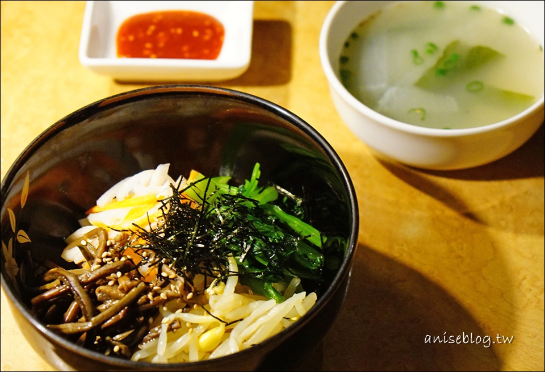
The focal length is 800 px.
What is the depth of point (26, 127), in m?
0.42
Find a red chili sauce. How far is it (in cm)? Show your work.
Location: (171, 35)
Endpoints: (117, 36), (223, 35)
Span in the image = √((223 - 117)² + (36 - 35)²) = 106 px
True span ≈ 6.2 cm
Distance = focal length × true span / span in the image = 800 × 6.2 / 106 = 46.8 cm
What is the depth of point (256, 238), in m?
0.32
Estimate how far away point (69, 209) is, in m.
0.34
